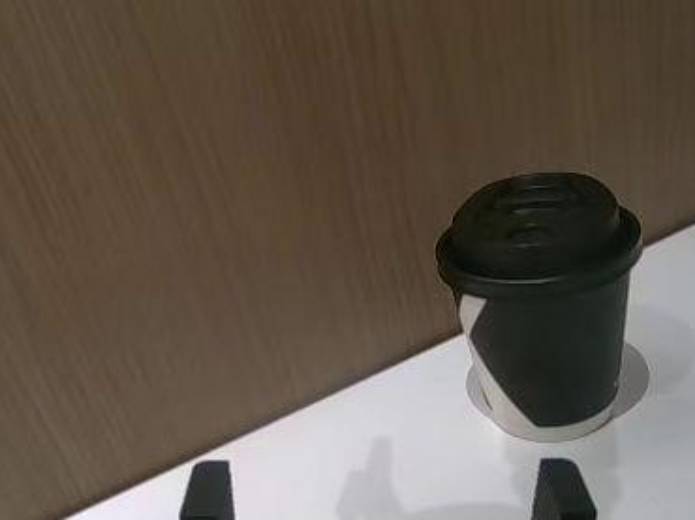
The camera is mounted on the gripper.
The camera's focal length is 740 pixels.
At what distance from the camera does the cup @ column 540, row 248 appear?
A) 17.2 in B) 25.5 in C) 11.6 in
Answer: C) 11.6 in
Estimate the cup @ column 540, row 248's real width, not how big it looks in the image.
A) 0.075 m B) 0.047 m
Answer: A) 0.075 m
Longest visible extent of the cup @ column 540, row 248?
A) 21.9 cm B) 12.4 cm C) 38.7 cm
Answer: B) 12.4 cm
